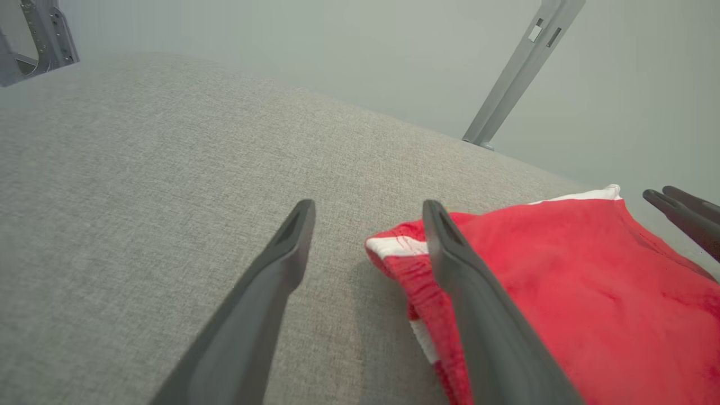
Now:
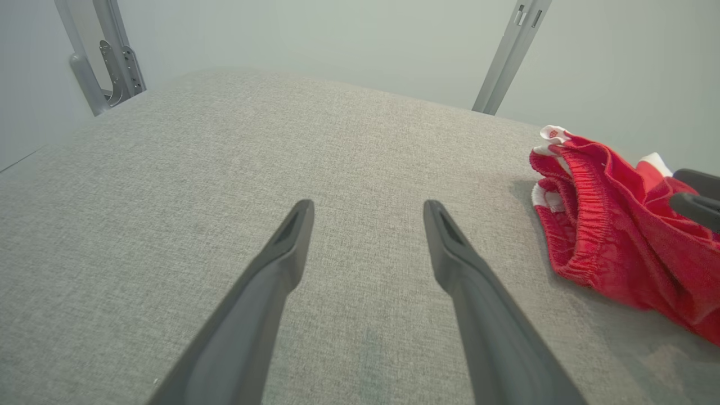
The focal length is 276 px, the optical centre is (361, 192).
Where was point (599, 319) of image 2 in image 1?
out of view
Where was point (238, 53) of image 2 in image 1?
[194, 31]
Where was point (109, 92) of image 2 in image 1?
[32, 60]
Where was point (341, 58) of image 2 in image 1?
[321, 53]
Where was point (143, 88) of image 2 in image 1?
[75, 60]
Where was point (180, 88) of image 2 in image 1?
[61, 86]
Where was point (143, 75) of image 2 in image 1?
[75, 45]
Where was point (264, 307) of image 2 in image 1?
on the gripper
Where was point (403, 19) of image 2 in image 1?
[399, 17]
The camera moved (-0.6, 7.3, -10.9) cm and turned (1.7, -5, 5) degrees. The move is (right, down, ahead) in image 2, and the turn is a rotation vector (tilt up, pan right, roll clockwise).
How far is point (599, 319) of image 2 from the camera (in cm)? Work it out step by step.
Match in image 1: out of view, so can't triangulate
Depth ≈ 17.7 cm
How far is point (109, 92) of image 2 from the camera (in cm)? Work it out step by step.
Match in image 1: (32, 60)
Lens distortion: too large to triangulate
Depth ≈ 83.7 cm
